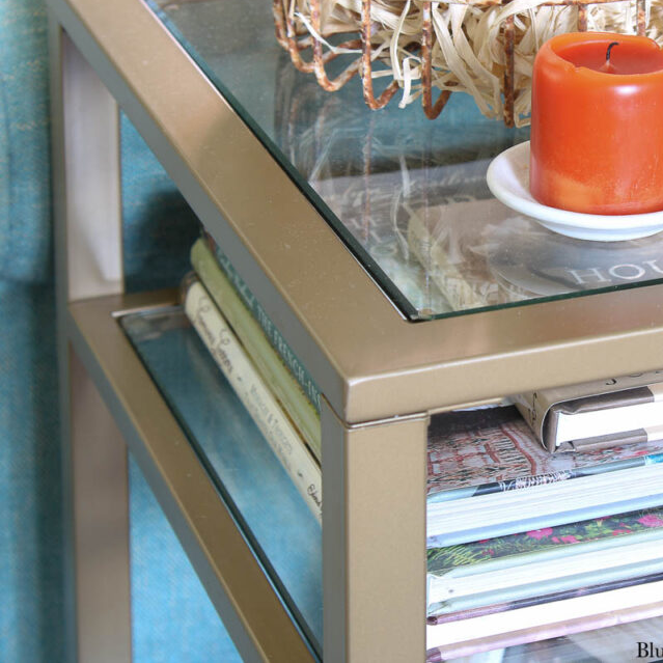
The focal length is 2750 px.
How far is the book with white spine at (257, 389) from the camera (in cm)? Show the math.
Opposite edges: (183, 285), (322, 500)
Actual span ≈ 14.4 cm
Span in the image = √((322 − 183)² + (500 − 285)²) = 256 px
Depth = focal length × actual span ÷ span in the image = 2750 × 14.4 ÷ 256 = 154.7 cm
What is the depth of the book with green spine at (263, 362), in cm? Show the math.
Opposite edges: (194, 244), (320, 432)
Actual span ≈ 12.9 cm
Span in the image = √((320 − 194)² + (432 − 244)²) = 226 px
Depth = focal length × actual span ÷ span in the image = 2750 × 12.9 ÷ 226 = 157.0 cm
